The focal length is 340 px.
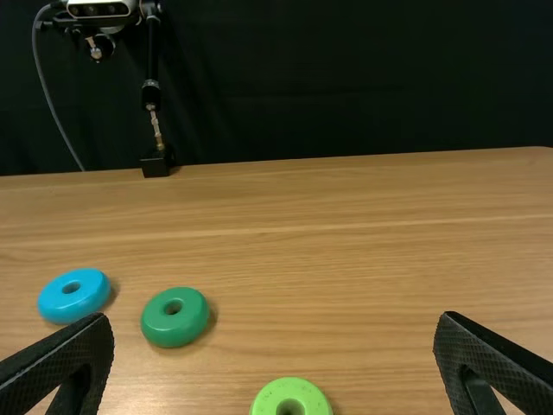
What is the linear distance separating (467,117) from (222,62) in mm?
512

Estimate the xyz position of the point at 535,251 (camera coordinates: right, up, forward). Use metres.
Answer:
(0.281, -0.045, 0.352)

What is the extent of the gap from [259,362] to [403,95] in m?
0.604

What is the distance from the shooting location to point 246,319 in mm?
301

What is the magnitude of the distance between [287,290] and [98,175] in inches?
18.26

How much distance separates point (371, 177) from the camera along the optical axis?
53.0 cm

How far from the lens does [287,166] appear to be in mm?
592

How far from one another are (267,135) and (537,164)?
18.95 inches

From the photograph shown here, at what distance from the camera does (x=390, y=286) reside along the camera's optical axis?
32.3 centimetres

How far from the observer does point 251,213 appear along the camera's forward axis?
18.14 inches

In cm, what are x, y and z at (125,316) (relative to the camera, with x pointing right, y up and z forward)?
(-13.6, -10.1, 31.3)

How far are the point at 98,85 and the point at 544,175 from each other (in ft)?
2.606

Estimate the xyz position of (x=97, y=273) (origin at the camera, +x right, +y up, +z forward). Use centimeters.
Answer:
(-17.7, -6.6, 34.0)

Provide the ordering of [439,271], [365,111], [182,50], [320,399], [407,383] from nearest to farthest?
[320,399] → [407,383] → [439,271] → [182,50] → [365,111]

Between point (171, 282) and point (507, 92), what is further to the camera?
point (507, 92)

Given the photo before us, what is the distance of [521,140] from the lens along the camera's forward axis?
27.95 inches

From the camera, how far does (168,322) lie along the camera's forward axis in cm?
27.7

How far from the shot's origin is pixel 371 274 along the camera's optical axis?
0.339 metres

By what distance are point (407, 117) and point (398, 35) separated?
6.18 inches

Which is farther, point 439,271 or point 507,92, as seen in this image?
point 507,92

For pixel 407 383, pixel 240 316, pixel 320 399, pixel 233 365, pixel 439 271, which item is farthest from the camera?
pixel 439 271

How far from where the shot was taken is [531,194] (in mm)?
452

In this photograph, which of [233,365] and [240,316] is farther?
[240,316]
